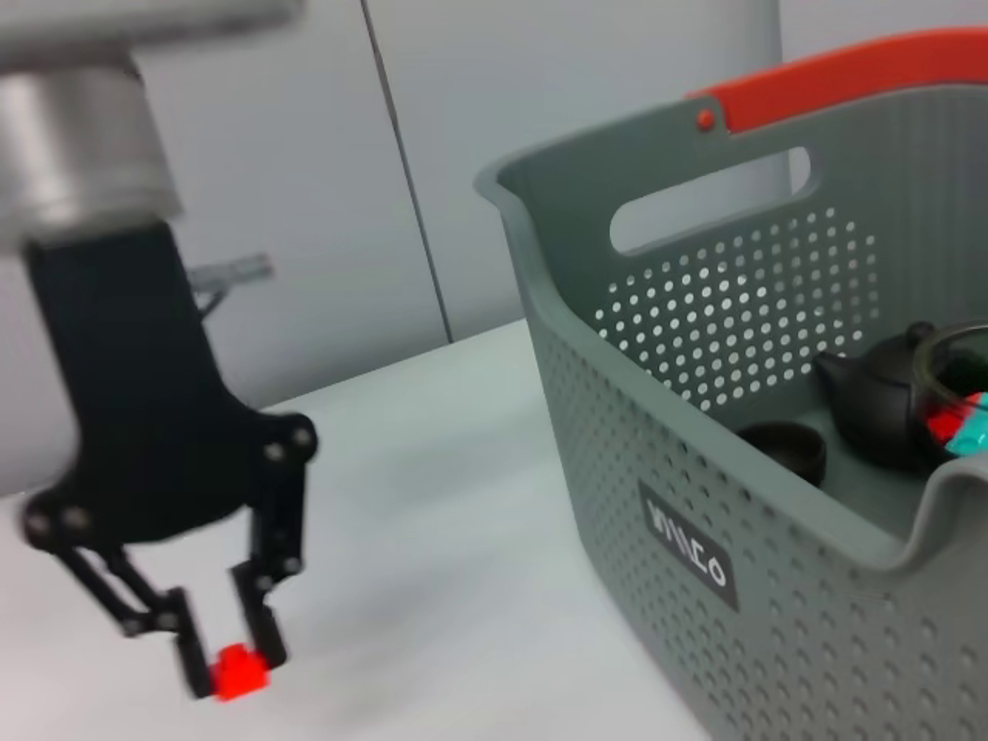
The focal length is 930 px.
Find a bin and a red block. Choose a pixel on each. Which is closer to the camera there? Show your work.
Bin: pixel (740, 510), depth ≈ 25.0 cm
Red block: pixel (241, 672), depth ≈ 35.2 cm
Compare the depths: 25.0 < 35.2
Closer: bin
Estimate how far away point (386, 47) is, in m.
0.64
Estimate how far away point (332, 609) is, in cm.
46.4
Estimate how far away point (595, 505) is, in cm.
39.3
